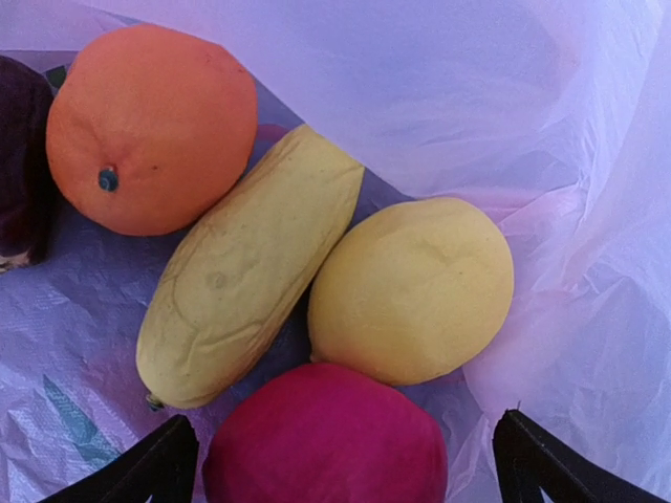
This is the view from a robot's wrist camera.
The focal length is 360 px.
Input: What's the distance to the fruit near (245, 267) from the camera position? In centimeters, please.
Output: around 9.7 centimeters
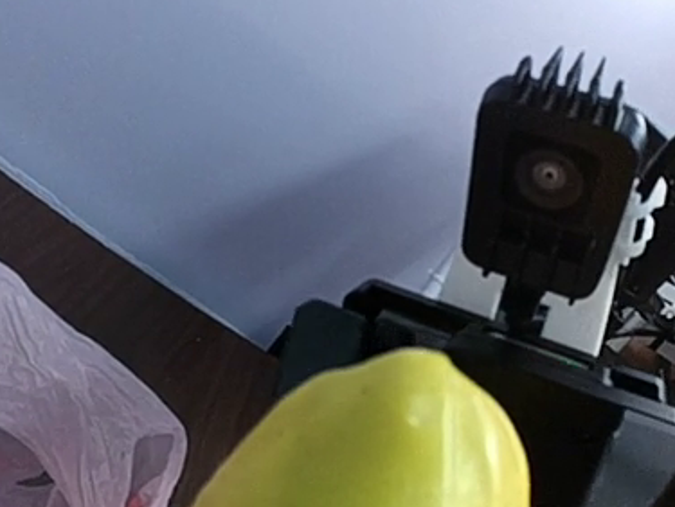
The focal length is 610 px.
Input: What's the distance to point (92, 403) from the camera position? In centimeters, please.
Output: around 32.1 centimeters
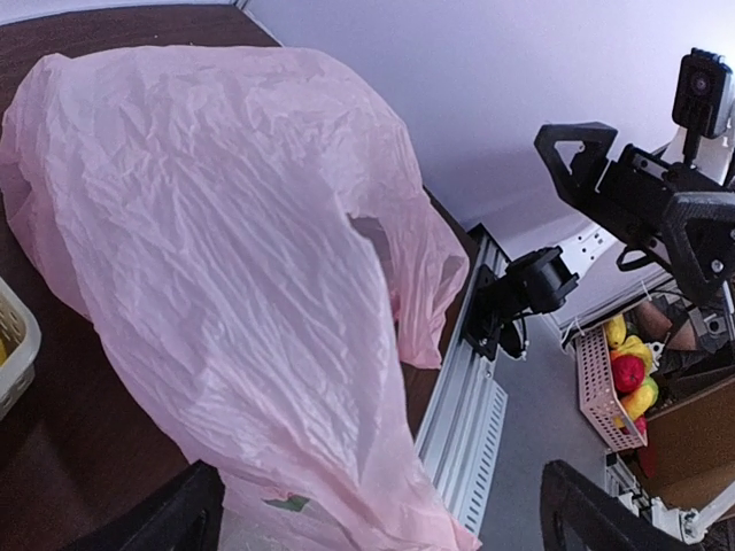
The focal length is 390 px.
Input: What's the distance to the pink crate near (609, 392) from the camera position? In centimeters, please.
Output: around 63.3 centimeters
